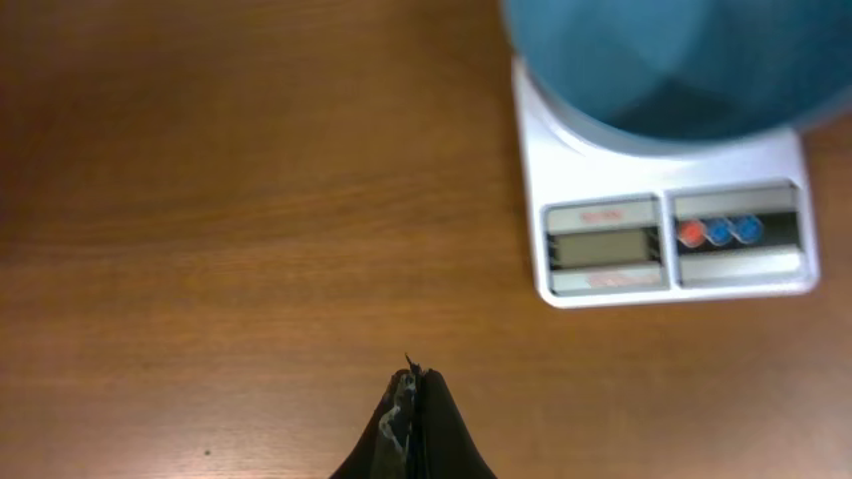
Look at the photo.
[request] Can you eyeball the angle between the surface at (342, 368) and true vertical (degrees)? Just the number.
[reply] 90
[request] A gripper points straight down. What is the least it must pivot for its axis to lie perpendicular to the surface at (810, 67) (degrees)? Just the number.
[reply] 79
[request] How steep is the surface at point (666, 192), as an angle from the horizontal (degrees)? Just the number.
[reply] 6
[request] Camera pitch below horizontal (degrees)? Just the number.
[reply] 76
